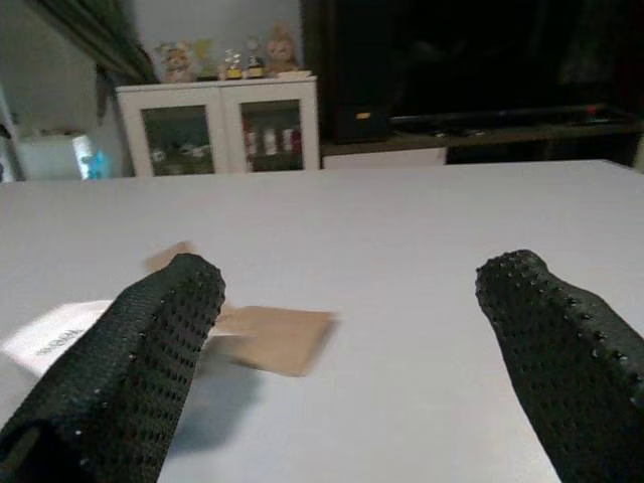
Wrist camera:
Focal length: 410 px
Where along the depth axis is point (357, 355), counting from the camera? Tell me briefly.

Estimated at 26.6 centimeters.

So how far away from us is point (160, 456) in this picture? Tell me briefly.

It's roughly 7.4 centimeters from the lens.

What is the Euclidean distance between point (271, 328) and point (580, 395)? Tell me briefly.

The distance is about 24.2 centimeters.

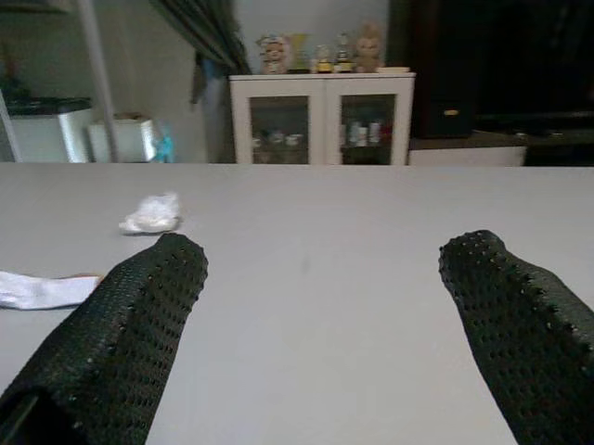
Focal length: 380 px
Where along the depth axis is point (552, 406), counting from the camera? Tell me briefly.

Estimated at 6.4 centimeters.

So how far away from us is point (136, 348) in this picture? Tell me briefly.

It's roughly 6.6 centimeters from the lens.

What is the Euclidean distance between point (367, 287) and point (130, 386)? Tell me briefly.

The distance is about 27.4 centimeters.

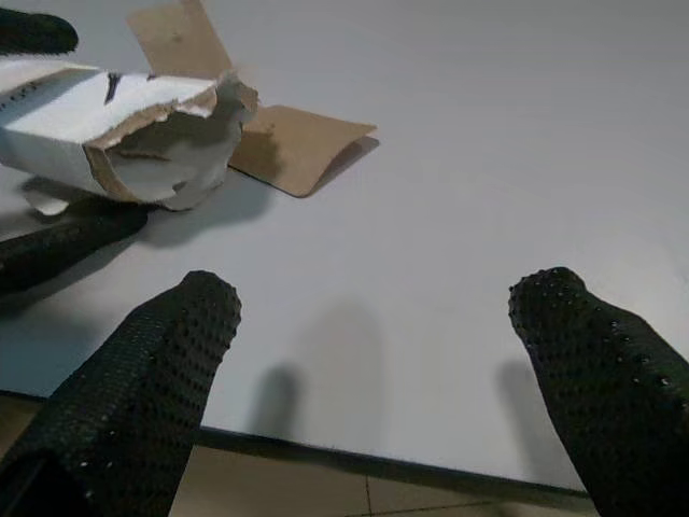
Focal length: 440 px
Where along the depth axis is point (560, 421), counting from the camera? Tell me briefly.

Estimated at 8.8 centimeters.

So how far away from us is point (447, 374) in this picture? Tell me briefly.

It's roughly 13.8 centimeters from the lens.

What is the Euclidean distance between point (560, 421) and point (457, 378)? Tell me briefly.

The distance is about 4.9 centimeters.

